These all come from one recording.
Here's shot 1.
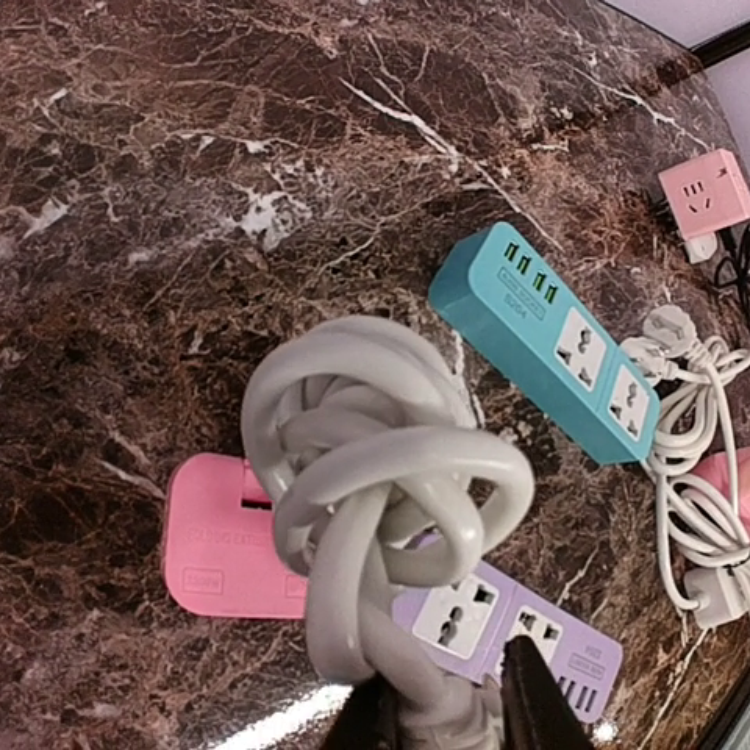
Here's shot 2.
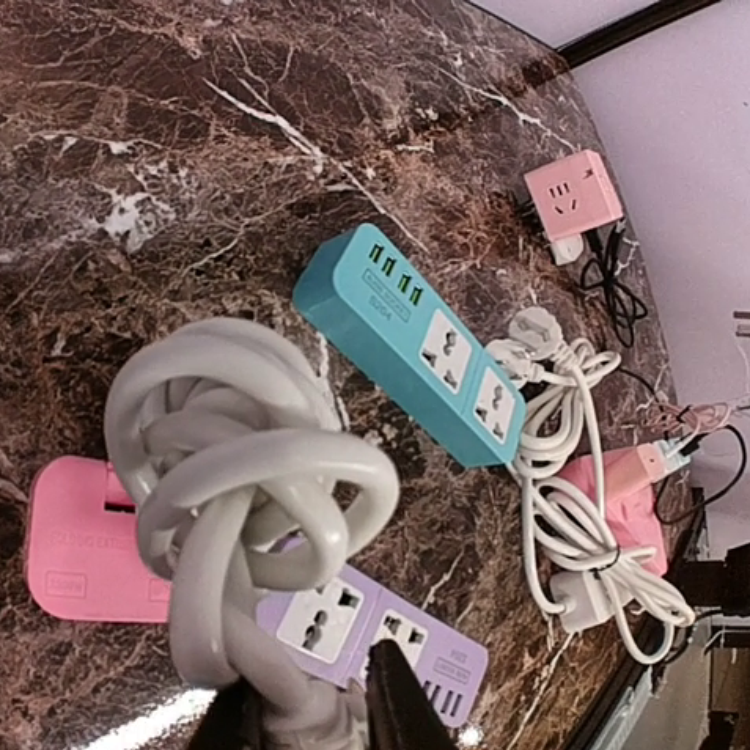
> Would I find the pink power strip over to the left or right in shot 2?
Left
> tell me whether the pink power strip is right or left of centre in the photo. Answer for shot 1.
Left
